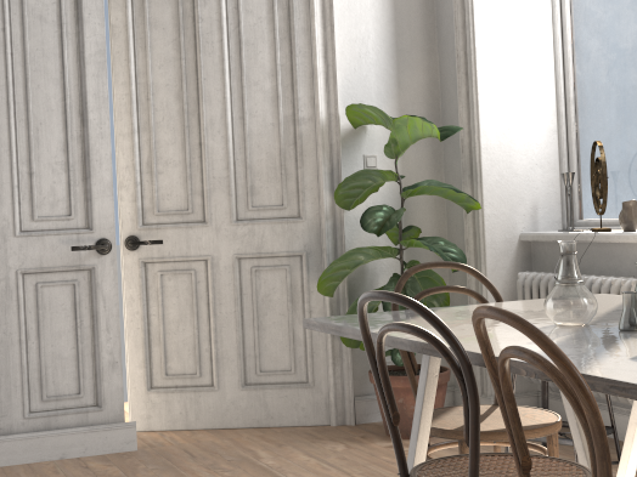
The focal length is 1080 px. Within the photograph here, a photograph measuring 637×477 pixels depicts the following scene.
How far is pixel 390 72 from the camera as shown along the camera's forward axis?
569 centimetres

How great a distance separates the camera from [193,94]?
5545 mm

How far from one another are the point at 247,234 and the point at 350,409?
40.9 inches

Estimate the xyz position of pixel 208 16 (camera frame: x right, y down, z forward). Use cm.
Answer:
(-57, -115, 552)

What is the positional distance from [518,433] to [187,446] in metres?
3.22

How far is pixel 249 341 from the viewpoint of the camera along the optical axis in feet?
18.3

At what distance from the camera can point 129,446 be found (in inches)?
201

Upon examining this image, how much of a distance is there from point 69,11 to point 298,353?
81.5 inches

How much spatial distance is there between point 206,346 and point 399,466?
9.79 ft

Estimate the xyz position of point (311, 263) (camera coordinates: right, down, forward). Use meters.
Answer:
(-0.04, 0.13, 5.56)

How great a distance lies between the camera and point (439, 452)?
4.91 m

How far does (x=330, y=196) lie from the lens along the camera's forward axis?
5550 millimetres

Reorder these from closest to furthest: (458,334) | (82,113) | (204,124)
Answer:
(458,334) < (82,113) < (204,124)

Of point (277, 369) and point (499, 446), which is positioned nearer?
point (499, 446)

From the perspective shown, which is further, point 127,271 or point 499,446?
point 127,271

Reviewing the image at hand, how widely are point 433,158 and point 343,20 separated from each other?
88 centimetres

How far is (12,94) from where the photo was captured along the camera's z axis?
4.94m

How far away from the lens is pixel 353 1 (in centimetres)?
561

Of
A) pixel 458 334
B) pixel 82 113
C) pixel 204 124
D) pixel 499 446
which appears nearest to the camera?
pixel 458 334

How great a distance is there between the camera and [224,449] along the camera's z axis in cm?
509

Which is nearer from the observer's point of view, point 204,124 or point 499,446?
point 499,446

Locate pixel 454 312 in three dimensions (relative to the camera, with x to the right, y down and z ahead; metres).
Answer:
(0.41, 0.22, 3.33)

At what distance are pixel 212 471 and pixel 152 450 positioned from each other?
1.81 ft
